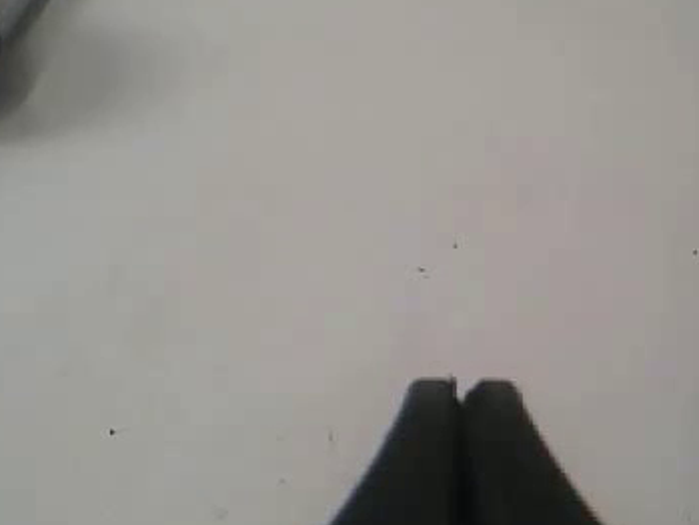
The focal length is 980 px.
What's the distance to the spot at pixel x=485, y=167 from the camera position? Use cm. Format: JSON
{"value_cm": 35.6}
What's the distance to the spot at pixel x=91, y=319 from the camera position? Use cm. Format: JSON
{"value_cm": 32.4}
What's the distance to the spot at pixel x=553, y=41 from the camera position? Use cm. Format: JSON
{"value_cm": 41.3}
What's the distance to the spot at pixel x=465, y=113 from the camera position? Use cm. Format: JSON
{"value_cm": 38.1}
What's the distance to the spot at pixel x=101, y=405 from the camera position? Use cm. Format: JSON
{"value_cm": 29.7}
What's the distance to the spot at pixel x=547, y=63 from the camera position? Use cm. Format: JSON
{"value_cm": 40.0}
